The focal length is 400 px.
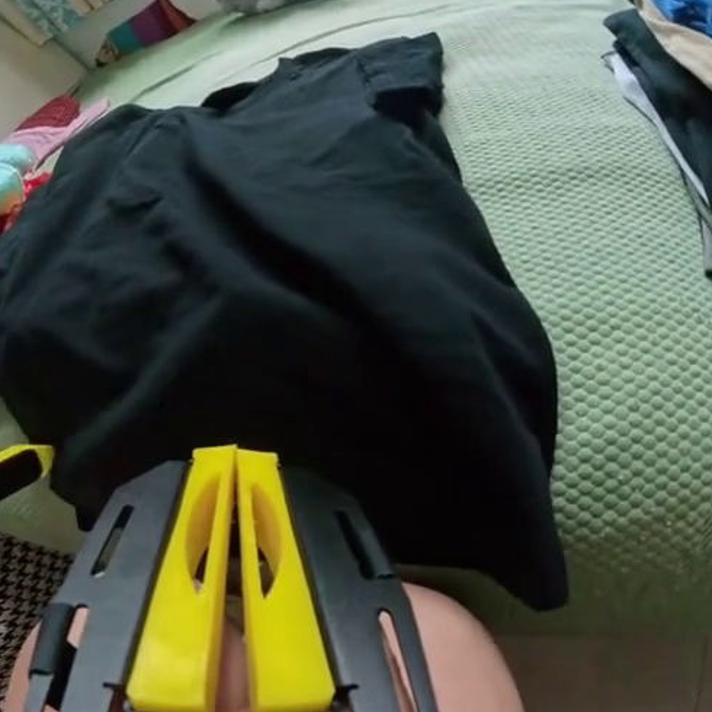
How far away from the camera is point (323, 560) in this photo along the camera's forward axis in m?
0.076

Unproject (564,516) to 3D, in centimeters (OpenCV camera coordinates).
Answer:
(9.0, 5.9, 15.4)

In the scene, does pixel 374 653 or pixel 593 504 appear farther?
pixel 593 504

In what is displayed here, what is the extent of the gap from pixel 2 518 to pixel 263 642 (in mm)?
397

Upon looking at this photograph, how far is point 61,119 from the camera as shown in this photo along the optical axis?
788 mm

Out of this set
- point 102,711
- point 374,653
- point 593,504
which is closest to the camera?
point 102,711

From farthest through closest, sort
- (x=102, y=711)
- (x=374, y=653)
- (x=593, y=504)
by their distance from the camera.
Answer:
(x=593, y=504)
(x=374, y=653)
(x=102, y=711)

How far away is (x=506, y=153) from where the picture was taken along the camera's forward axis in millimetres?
261

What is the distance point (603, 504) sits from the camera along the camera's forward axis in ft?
0.493

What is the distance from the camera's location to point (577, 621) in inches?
6.28

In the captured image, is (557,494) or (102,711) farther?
(557,494)

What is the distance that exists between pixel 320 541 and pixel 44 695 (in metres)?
0.063

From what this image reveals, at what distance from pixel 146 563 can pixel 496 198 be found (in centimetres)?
25.7

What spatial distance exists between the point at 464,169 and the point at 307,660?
283 millimetres

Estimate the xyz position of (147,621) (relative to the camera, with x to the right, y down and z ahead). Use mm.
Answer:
(-35, 46, 53)

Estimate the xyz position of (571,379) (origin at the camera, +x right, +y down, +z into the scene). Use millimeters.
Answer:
(95, 6, 172)

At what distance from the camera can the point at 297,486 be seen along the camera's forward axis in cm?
9.7

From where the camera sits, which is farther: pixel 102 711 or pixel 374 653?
pixel 374 653

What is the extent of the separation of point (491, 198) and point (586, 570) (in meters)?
0.202

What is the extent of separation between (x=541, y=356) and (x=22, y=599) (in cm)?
74.5

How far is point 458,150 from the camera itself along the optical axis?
0.275m

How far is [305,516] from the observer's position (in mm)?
86

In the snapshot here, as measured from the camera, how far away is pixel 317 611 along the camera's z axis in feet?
0.212
